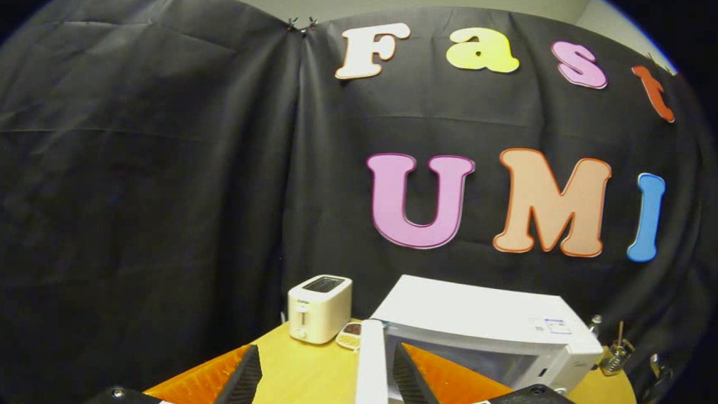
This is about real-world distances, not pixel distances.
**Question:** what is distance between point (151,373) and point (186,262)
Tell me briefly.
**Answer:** The distance of point (151,373) from point (186,262) is about 38.7 centimetres.

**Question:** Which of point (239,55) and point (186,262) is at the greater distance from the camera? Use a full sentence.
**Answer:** Of point (239,55) and point (186,262), the one with the larger depth is point (239,55).

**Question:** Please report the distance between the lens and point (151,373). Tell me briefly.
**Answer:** Point (151,373) sits 40.4 centimetres from the camera.

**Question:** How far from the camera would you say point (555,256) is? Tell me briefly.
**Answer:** Along the camera's viewing axis, point (555,256) is 55.9 centimetres out.

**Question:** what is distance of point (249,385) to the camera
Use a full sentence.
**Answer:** Relative to the camera, point (249,385) sits at a depth of 9.3 centimetres.

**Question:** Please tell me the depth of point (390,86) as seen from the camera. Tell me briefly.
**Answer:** The image puts point (390,86) at a depth of 79.2 centimetres.

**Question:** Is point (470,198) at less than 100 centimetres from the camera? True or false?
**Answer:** True

